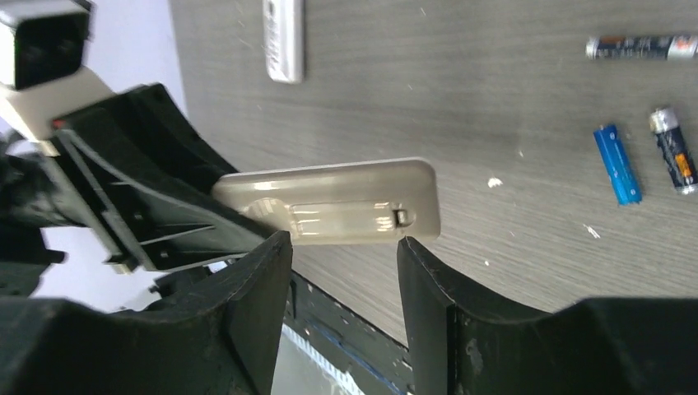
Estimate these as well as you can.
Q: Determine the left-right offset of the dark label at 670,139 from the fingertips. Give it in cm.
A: Right 15.4 cm
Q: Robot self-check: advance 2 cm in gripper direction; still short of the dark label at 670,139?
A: Yep
